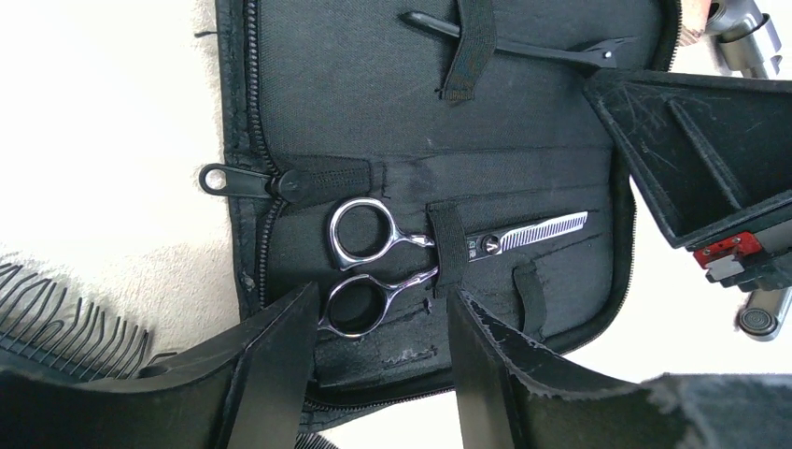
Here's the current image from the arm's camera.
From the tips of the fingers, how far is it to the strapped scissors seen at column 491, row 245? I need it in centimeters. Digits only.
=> 6.3
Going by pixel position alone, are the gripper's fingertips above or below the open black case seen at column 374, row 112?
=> below
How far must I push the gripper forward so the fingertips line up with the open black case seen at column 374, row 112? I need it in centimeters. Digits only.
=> 4.8
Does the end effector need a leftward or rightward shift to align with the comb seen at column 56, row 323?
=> left
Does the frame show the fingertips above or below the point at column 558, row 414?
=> above
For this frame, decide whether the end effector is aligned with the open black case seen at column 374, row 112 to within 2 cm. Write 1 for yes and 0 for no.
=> 0
